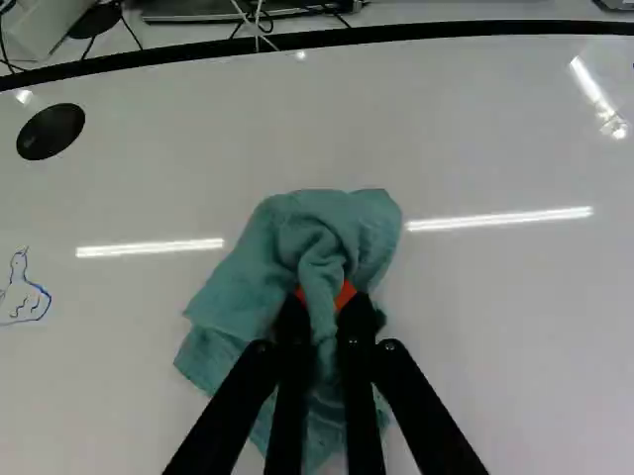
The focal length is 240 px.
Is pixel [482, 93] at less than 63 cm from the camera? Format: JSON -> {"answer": true}
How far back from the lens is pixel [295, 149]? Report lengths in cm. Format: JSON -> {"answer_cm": 26.2}
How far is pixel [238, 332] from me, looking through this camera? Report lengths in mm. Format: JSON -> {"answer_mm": 167}
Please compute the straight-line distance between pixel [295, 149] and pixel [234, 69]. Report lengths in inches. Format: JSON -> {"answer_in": 6.2}
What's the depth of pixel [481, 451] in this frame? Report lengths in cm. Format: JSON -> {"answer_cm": 16.9}
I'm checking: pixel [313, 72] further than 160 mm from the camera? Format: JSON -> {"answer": true}
